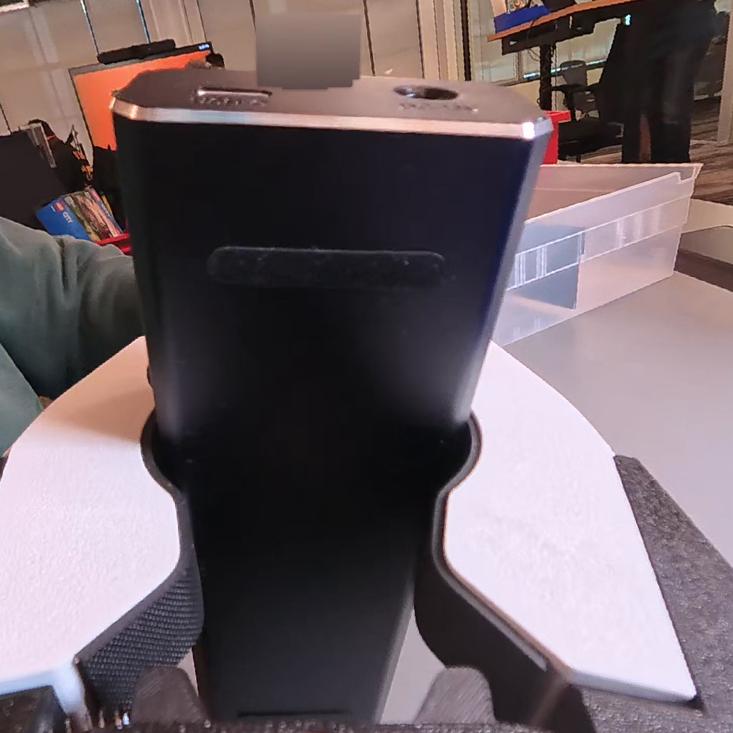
What distance separates the black USB hub at x=324, y=282 from the camera, in mm? Roughly is fine. Digits only. 73
How far is the spot at pixel x=329, y=246 from me, looking through this camera, in mm? Roughly is fine. Digits only. 70
Now find how far the spot at pixel x=363, y=400 is from the black USB hub at x=324, y=282. Answer in mm. Roughly is fine. Digits only. 20
